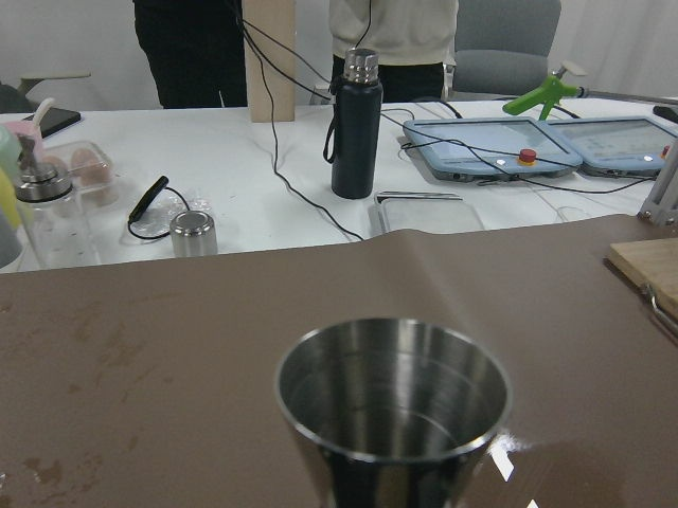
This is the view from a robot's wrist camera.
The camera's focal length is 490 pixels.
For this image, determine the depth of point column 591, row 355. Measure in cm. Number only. 42.4
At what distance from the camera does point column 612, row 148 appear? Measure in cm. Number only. 98.9
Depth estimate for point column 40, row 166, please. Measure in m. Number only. 0.478
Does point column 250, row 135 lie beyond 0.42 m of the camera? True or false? True
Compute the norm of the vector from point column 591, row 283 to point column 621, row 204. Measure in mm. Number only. 433
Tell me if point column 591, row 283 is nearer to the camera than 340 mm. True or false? False
